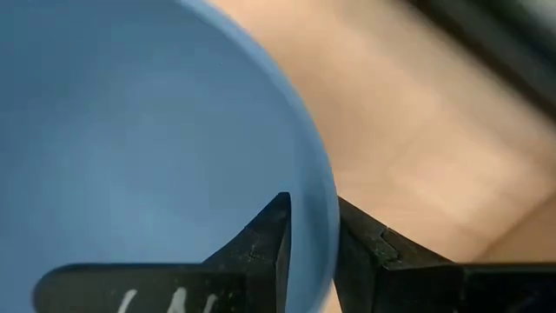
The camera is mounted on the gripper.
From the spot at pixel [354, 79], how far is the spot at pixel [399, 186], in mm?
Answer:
60 mm.
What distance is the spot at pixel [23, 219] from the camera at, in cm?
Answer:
12.5 cm.
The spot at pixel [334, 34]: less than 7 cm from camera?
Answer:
No.
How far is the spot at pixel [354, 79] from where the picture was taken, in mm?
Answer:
133 mm.
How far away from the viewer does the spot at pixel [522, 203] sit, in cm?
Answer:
14.4 cm.
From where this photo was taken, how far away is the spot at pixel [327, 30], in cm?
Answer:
12.7 cm.
